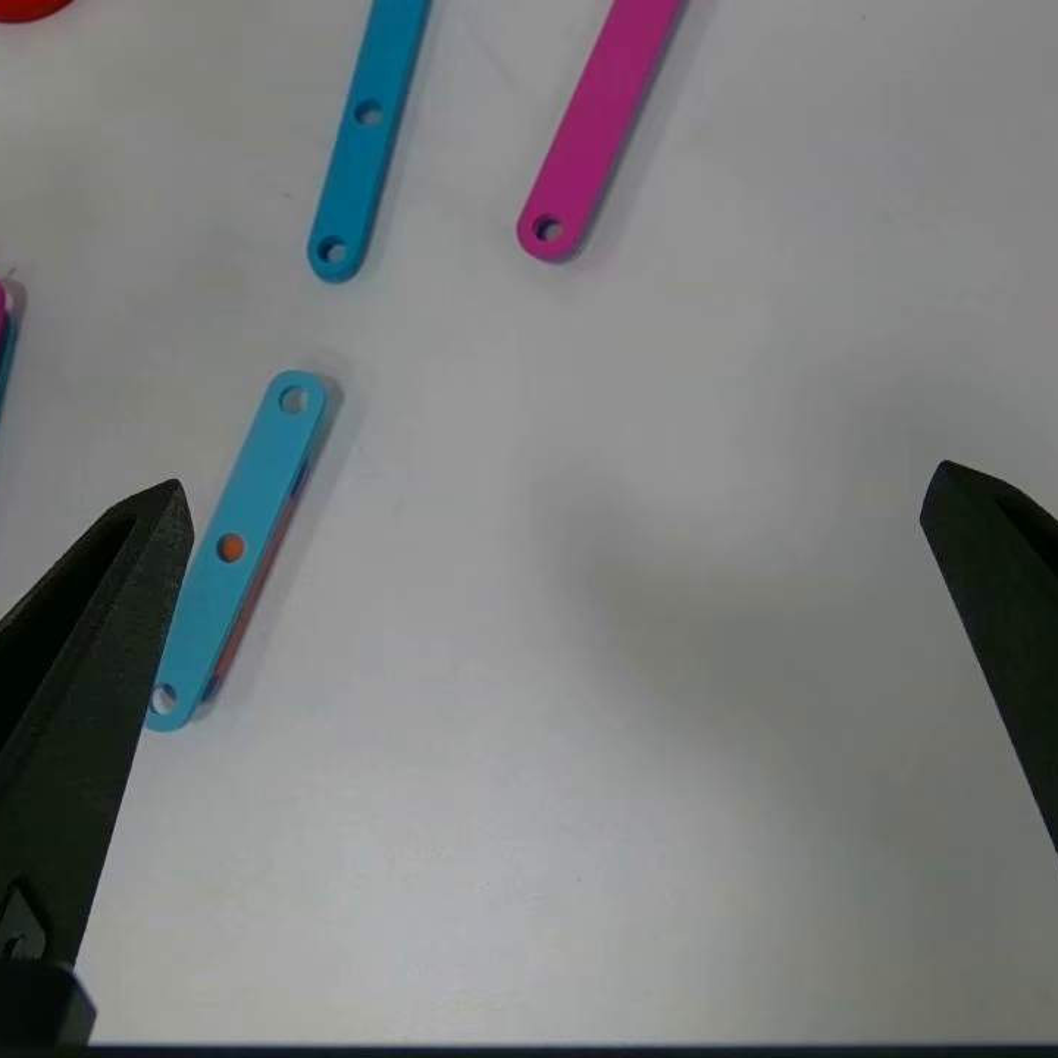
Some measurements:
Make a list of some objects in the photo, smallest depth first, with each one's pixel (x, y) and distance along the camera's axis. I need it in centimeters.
1. blue plastic strip: [271, 465], 29.8 cm
2. blue plastic strip: [366, 137], 31.8 cm

